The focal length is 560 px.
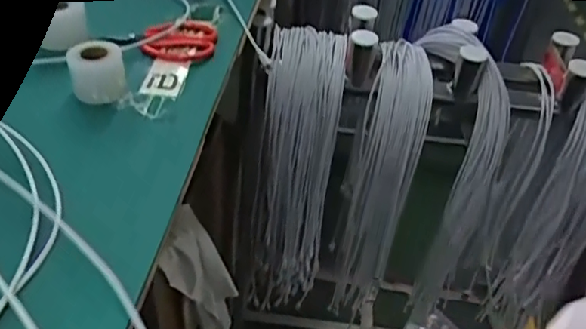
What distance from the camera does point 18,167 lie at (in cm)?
43.0

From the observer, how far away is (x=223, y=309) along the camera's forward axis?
3.139 feet

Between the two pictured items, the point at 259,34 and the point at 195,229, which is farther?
the point at 195,229

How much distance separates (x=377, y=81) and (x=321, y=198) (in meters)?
0.217

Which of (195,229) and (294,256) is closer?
(195,229)

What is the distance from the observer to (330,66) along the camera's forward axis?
71.2 cm

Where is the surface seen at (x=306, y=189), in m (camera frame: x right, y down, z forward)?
(0.020, 0.036, 0.822)

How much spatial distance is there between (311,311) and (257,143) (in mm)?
532

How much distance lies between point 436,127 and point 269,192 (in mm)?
666

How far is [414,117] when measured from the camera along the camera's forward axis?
28.22 inches

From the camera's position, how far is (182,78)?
0.549m

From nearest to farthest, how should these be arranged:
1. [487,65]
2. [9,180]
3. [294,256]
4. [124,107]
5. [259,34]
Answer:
[9,180], [124,107], [487,65], [259,34], [294,256]

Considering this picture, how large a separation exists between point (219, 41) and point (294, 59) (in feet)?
0.522

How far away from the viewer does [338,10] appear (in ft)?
3.608

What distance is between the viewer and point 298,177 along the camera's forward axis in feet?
2.640

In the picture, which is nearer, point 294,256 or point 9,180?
point 9,180

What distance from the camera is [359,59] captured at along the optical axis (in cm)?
70.9

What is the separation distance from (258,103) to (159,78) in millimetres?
234

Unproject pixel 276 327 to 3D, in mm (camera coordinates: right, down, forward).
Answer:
(-34, 338, 1168)

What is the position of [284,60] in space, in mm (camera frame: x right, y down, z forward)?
(-11, -134, 727)

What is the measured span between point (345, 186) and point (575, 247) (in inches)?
14.44

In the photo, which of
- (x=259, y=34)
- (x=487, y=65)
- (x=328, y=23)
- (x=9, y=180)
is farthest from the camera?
(x=328, y=23)

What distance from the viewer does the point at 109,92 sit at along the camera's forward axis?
50.3 centimetres
